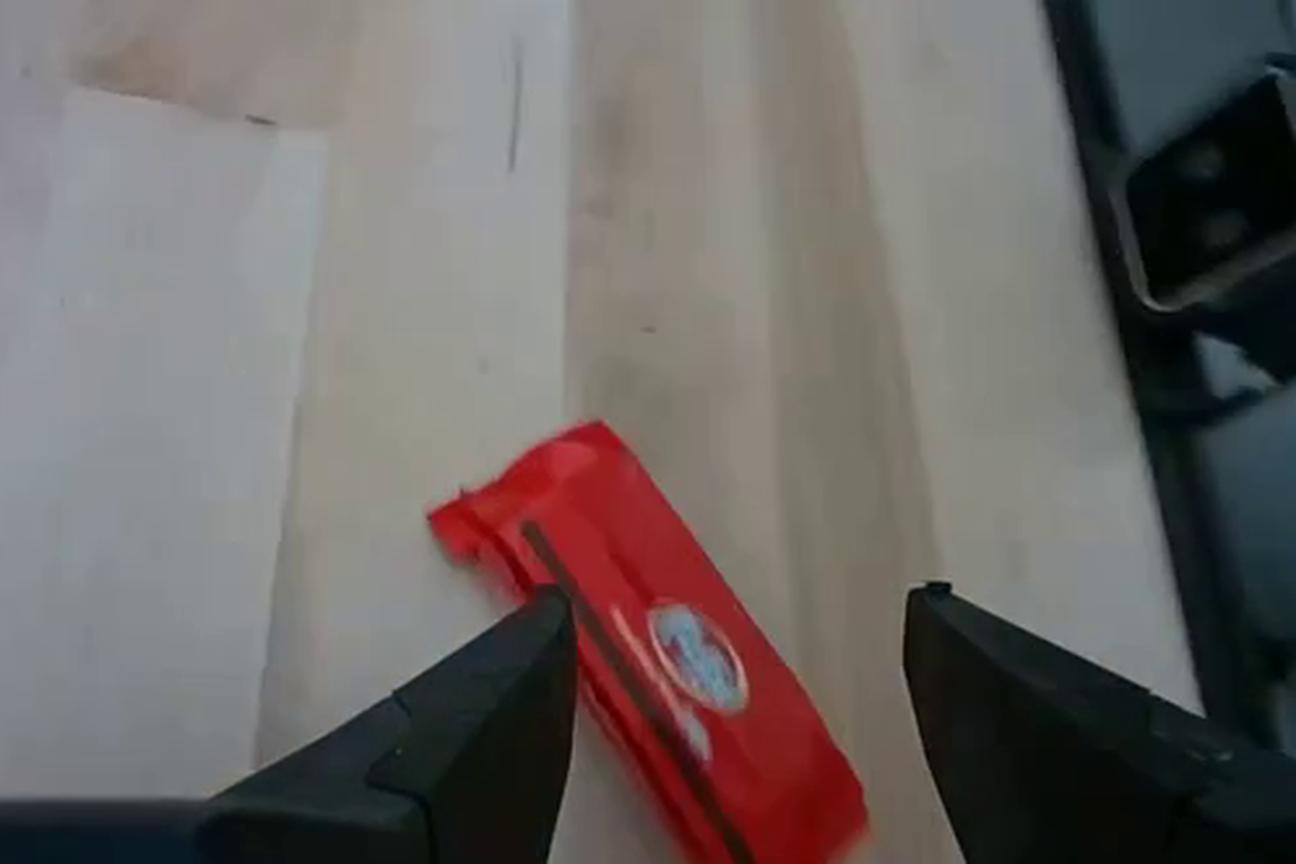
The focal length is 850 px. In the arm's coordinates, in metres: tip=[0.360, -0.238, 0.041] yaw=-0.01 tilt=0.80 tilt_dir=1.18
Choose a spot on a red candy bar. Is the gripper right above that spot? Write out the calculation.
Red candy bar: at (657, 683)
Going straight down, the gripper lands at: (671, 657)
Offset right in the picture ≈ -0.002 m
Offset up in the picture ≈ -0.004 m
Picture right, in the arm's axes = (cos(yaw), sin(yaw)) = (cos(-0.01), sin(-0.01)) = (1.000, -0.010)
Picture up, in the arm's axes = (-sin(yaw), cos(yaw)) = (0.010, 1.000)
Move = offset right · picture right + offset up · picture up = -0.002 · (1.000, -0.010) + (-0.004) · (0.010, 1.000) = (-0.002, -0.004) m
Target = tip + move = (0.360, -0.238) + (-0.002, -0.004) = (0.358, -0.242) m
Distance to move = √((-0.002)² + (-0.004)²) = 0.004 m
Lined up (within 0.02 m)? 0.004 < 0.02, so yes
